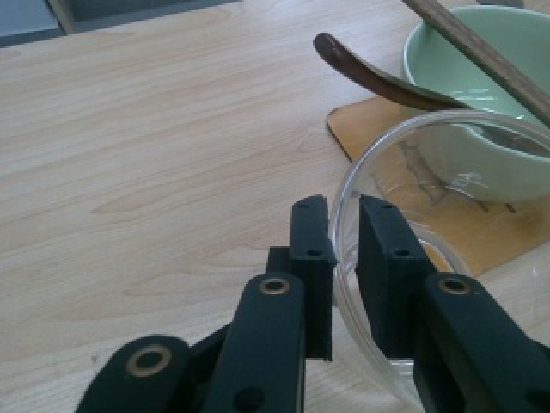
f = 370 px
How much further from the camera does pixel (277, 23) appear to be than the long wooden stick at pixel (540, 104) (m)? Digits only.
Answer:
0.166
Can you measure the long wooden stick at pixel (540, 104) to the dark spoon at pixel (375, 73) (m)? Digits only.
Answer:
0.089
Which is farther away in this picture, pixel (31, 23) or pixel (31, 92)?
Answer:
pixel (31, 23)
